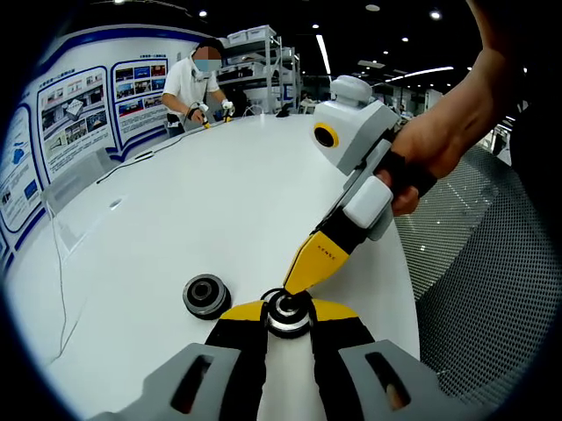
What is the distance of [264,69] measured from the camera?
2.05 m

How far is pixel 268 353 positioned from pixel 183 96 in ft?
5.39

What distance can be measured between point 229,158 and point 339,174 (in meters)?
0.30

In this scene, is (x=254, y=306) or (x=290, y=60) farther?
(x=290, y=60)

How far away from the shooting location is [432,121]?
107 mm

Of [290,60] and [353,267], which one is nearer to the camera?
[353,267]

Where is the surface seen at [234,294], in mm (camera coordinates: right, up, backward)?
(-50, -75, -162)

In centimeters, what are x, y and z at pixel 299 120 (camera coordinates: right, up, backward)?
(8.6, 59.9, -106.4)

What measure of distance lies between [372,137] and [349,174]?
58 millimetres

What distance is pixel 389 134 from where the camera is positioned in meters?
0.13

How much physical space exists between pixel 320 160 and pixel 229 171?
0.22 m

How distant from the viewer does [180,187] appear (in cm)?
35.7

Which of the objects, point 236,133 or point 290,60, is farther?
point 290,60

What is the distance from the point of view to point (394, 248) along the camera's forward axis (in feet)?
0.65

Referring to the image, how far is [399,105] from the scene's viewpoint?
4.65m

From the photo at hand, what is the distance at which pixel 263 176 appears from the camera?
14.56 inches

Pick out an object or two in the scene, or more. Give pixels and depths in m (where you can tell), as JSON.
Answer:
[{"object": "wheel", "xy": [288, 317], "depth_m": 0.124}, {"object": "thin black rubber ring", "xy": [273, 295]}, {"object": "person", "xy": [198, 82], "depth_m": 1.138}]

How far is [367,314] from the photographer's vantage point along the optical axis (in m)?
0.14
